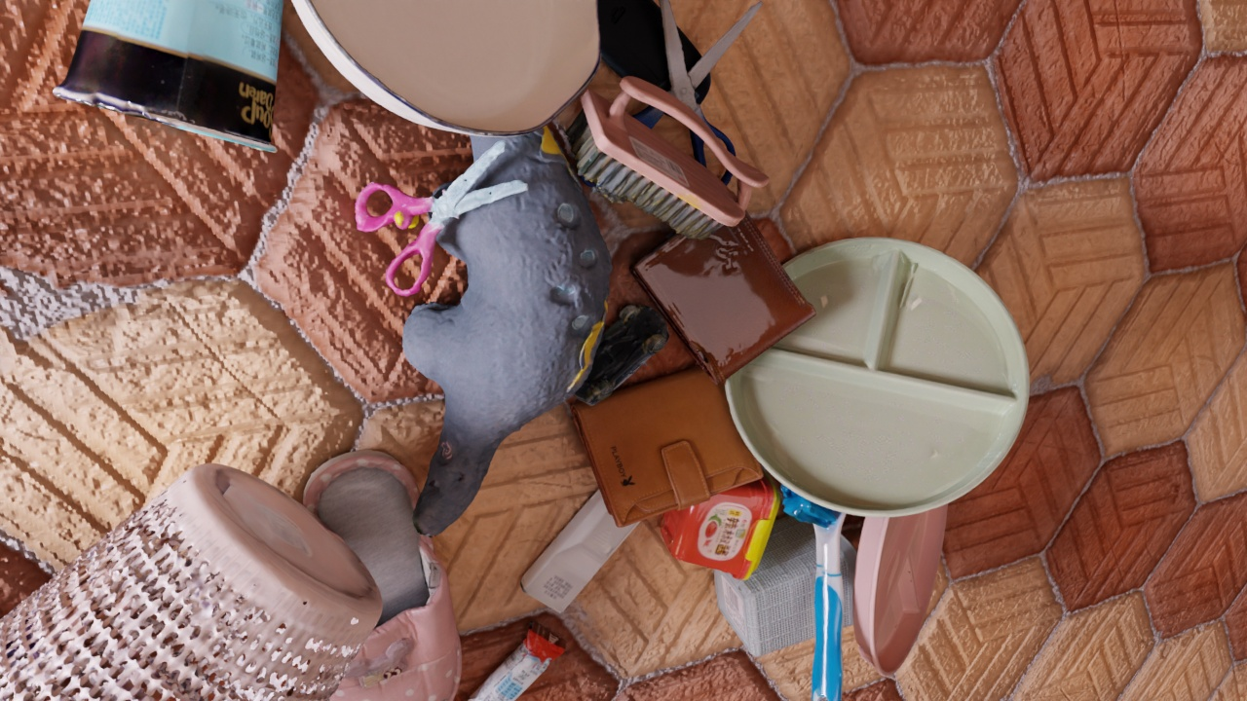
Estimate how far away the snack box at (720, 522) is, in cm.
77.0
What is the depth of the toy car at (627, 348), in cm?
69.2
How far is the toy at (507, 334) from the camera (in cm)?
61.0
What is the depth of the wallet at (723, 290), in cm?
69.4
